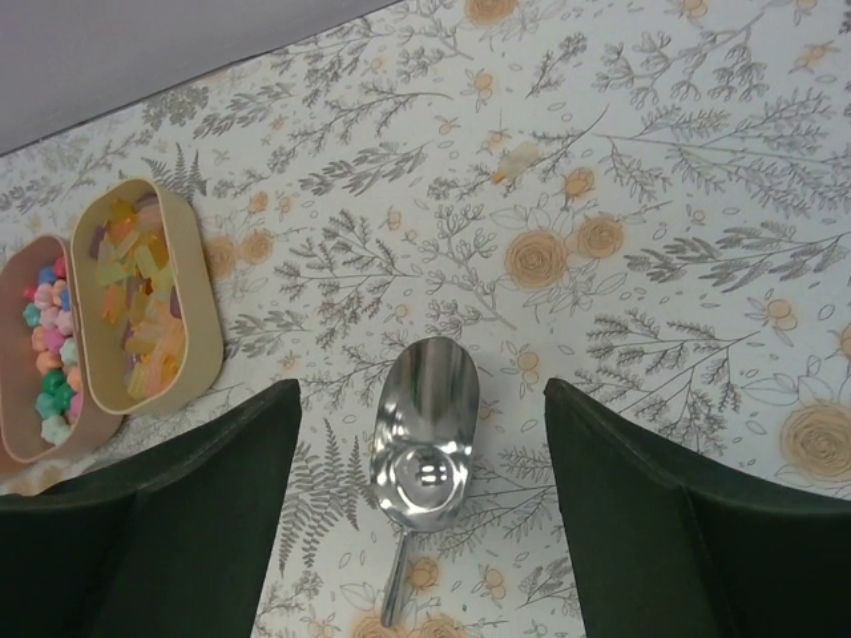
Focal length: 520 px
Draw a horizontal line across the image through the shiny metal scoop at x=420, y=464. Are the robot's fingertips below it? nope
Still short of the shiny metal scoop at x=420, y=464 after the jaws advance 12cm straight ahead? nope
